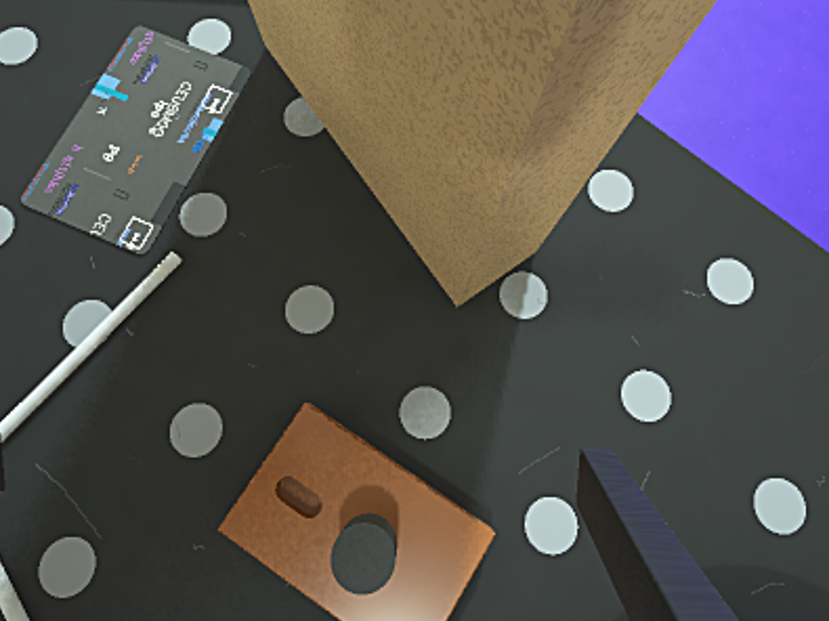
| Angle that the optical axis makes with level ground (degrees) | 79° |
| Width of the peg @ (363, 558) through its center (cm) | 1.8 cm |
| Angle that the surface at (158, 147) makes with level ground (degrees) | 0° |
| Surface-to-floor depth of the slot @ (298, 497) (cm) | 0.6 cm |
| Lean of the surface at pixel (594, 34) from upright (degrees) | 0° |
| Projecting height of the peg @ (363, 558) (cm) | 1.8 cm |
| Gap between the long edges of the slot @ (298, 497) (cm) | 0.8 cm |
